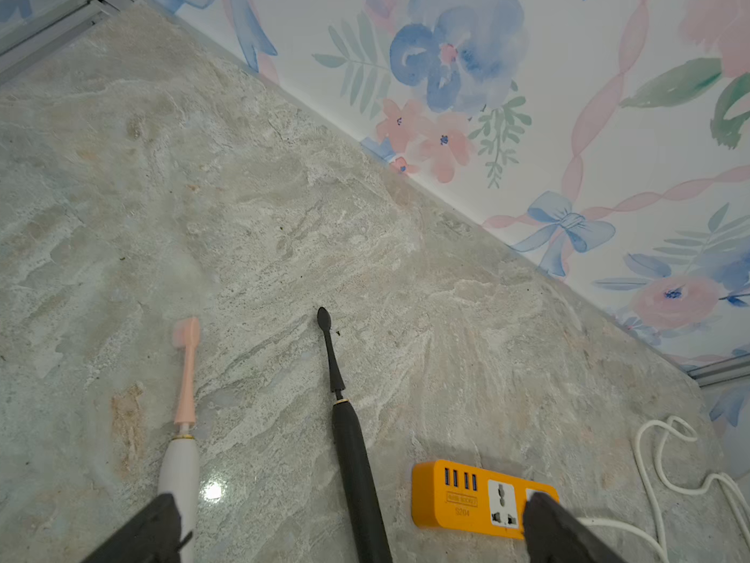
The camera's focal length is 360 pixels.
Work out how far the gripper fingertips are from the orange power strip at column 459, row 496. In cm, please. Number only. 25.2
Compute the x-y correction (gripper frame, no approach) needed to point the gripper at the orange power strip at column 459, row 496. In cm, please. right 9.0 / down 18.8
